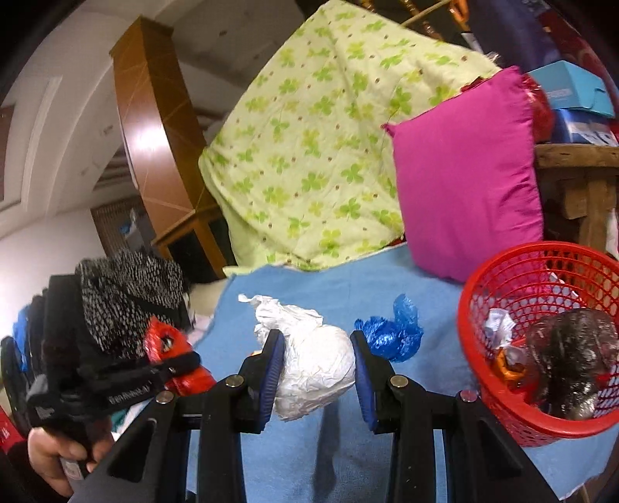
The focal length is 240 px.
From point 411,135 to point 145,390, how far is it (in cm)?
56.1

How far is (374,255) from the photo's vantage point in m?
0.804

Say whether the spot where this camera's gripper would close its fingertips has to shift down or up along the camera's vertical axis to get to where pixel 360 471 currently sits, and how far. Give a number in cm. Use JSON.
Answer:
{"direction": "down", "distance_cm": 18.2}

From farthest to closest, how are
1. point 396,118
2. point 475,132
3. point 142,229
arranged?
point 142,229
point 396,118
point 475,132

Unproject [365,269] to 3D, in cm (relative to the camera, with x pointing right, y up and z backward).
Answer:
(15.3, 1.1, -70.0)

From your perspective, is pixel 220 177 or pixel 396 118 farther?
pixel 220 177

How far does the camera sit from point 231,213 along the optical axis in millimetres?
1198

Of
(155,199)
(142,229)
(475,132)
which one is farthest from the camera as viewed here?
(142,229)

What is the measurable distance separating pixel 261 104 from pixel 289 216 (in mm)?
646

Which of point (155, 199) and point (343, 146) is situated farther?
point (155, 199)

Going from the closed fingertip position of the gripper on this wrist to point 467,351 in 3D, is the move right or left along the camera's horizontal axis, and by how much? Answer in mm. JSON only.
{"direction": "right", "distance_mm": 114}

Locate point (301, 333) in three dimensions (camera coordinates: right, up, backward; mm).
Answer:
(-6, -30, -117)

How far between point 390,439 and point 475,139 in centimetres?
42.5

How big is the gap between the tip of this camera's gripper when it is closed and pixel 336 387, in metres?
0.033

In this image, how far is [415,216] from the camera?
18.12 inches

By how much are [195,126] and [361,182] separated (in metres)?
1.131

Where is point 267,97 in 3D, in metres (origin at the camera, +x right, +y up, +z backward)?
(-0.242, 0.909, -0.975)

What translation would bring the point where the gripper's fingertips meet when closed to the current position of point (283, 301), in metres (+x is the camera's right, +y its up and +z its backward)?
(-0.094, -0.052, -0.597)

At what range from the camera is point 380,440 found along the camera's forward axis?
219 mm

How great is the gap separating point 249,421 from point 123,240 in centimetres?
493.6

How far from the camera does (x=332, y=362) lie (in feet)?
0.340

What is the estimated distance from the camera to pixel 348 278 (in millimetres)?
681

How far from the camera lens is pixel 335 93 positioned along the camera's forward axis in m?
0.886

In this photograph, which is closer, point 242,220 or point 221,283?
point 221,283

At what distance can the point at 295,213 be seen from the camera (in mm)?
1079

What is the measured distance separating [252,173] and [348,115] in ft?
1.836

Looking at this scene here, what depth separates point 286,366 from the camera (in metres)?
0.109
